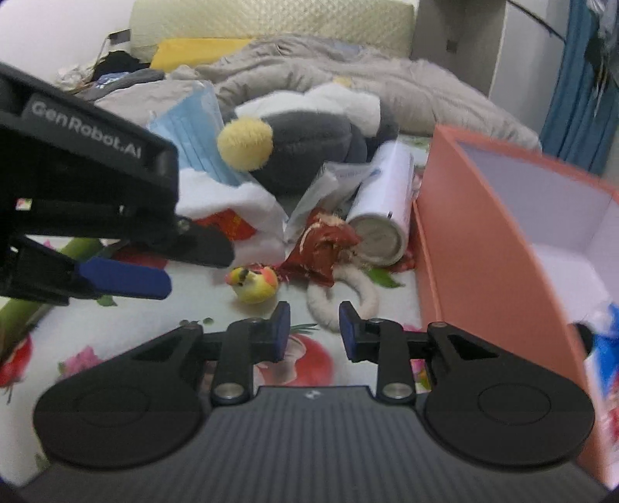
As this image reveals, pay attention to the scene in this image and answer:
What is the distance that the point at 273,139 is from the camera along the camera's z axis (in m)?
0.242

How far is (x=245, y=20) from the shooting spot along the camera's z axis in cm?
132.2

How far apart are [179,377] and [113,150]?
63 millimetres

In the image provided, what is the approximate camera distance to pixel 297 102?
11.57 inches

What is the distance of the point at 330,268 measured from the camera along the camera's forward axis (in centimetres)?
23.4

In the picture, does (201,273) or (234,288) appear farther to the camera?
(201,273)

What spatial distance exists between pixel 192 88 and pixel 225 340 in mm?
681

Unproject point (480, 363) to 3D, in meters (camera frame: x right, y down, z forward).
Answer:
(0.046, 0.034, 0.065)

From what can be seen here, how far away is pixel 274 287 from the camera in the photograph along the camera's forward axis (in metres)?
0.211

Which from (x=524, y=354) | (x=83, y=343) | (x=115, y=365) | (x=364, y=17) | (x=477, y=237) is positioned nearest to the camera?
(x=115, y=365)

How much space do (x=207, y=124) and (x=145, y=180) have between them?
0.226 metres

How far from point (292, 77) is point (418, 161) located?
27.8 centimetres

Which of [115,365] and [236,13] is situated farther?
[236,13]

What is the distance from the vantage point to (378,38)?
148.2cm

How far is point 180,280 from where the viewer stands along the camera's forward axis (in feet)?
0.746

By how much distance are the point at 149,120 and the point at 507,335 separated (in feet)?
1.980

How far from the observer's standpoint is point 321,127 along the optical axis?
0.273 m

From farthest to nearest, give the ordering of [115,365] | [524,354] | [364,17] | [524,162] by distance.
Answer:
[364,17], [524,162], [524,354], [115,365]

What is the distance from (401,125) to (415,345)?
55.9 centimetres

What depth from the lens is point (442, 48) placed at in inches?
62.01

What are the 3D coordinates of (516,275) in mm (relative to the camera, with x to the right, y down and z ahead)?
(87, 14, 100)

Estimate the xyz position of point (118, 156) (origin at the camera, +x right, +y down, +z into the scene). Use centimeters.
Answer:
(-5.4, -2.4, 6.4)

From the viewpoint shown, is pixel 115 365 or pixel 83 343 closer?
pixel 115 365
